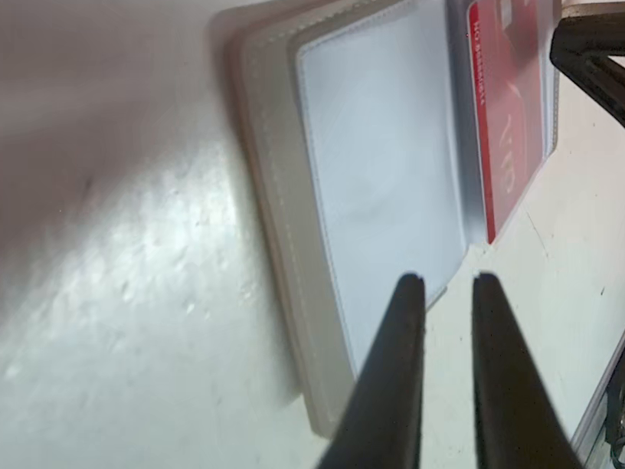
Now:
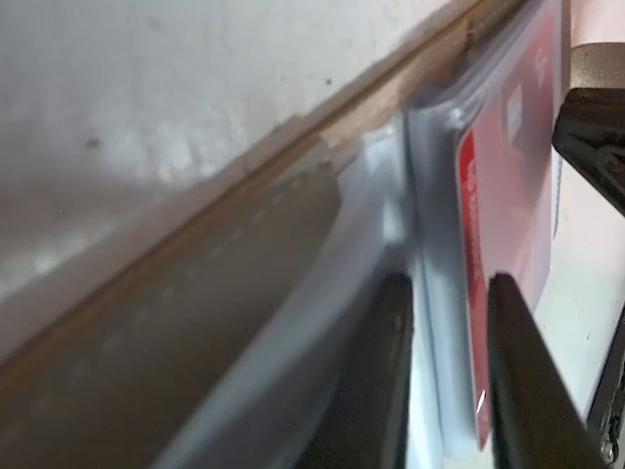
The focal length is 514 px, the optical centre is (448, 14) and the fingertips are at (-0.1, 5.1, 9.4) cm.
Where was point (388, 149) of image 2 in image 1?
[434, 0]
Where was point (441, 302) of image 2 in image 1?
[466, 104]
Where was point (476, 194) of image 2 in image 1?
[480, 44]
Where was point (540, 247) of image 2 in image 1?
[532, 131]
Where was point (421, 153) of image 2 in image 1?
[451, 3]
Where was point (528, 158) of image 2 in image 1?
[517, 47]
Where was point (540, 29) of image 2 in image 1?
out of view
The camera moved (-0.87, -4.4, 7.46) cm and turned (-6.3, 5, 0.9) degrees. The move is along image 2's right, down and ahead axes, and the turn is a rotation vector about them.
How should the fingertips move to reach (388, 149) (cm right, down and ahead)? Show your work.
Same point in image 1: (434, 0)
Lens distortion: small
With the camera's turn undone = (434, 0) rotated by (6.3, -5, -0.9) degrees = (388, -57)
Shift in y = -57 - 149 = -206 px
Pixels from centre = -57 - 14 = -71 px
Depth = (focal length × move down - pixels from centre × move ahead) / shift = (514 × (-4.4) - (-71) × 7.46) / (-206) = (-2261.6 - (-529.66)) / (-206) = -1731.94 / (-206) = 8.4 cm
Right of the camera ≈ -1.0 cm
Down from the camera ≈ 2.0 cm
From the fingertips = (right, down, depth) - fingertips = (-1.0, 2.0, 8.4) - (-0.1, 5.1, 9.4) = (-0.9, -3.1, -1.0) cm
Between the fingers? no
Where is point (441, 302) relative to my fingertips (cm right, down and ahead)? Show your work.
Same point in image 1: (466, 104)
Lens distortion: small
With the camera's turn undone = (466, 104) rotated by (6.3, -5, -0.9) degrees = (422, 47)
Shift in y = 47 - 302 = -255 px
Pixels from centre = 47 - 14 = 33 px
Depth = (focal length × move down - pixels from centre × move ahead) / shift = (514 × (-4.4) - 33 × 7.46) / (-255) = (-2261.6 - 246.18) / (-255) = -2507.78 / (-255) = 9.8 cm
Right of the camera ≈ -0.1 cm
Down from the camera ≈ 5.2 cm
From the fingertips = (right, down, depth) - fingertips = (-0.1, 5.2, 9.8) - (-0.1, 5.1, 9.4) = (0.0, 0.1, 0.4) cm
Between the fingers? yes
